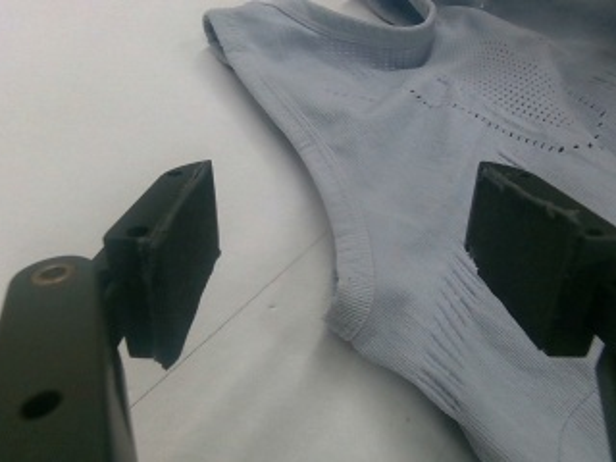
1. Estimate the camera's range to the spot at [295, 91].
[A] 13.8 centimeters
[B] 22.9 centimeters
[B]
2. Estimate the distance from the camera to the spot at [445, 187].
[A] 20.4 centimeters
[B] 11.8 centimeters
[A]
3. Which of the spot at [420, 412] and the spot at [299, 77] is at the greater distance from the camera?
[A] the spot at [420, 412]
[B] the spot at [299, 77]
[B]
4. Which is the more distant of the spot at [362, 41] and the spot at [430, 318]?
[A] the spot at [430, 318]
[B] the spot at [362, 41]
[B]
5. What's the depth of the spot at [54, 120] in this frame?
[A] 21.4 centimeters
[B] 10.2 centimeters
[A]
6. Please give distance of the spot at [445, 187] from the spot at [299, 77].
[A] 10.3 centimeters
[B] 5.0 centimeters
[A]
